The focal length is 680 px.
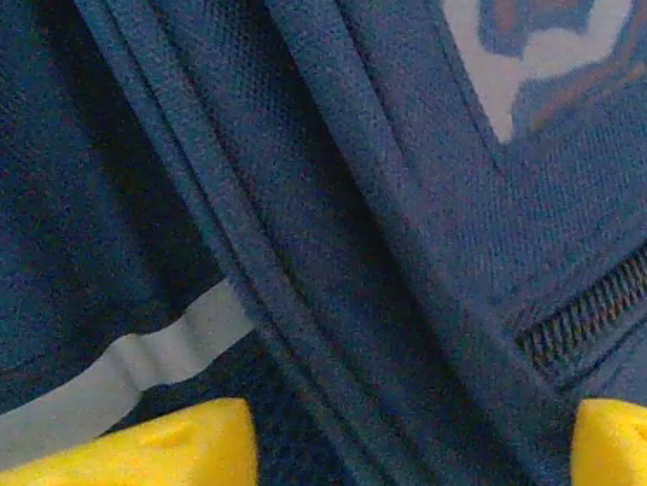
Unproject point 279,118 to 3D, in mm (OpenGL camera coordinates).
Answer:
(-6, 16, -87)

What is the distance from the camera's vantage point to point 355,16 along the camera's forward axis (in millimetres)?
91

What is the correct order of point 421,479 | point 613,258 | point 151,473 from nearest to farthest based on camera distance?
1. point 151,473
2. point 421,479
3. point 613,258

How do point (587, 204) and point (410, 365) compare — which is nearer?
point (410, 365)

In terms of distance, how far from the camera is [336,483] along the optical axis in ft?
0.340

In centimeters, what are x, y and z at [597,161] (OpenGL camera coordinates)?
(5.3, 1.5, -12.5)

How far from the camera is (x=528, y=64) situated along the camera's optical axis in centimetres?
12.4

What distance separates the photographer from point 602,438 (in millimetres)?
80

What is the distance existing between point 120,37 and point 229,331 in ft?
0.149

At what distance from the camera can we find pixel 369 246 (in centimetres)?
9.5

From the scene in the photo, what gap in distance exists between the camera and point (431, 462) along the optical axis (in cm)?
9.6

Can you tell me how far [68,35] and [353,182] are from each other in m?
0.045

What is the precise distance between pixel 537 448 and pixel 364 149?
0.051 m

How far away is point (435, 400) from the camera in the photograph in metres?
0.098

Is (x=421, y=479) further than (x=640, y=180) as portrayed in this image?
No

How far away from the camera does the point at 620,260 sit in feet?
0.392

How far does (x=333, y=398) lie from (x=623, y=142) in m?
0.081

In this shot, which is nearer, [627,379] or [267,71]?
[267,71]

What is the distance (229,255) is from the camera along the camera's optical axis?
8.5 centimetres

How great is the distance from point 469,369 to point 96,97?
6.8cm

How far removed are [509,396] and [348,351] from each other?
2.5 cm

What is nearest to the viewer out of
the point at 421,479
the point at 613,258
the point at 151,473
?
the point at 151,473

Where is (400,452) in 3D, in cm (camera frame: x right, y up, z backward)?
(1.1, -2.8, -9.5)
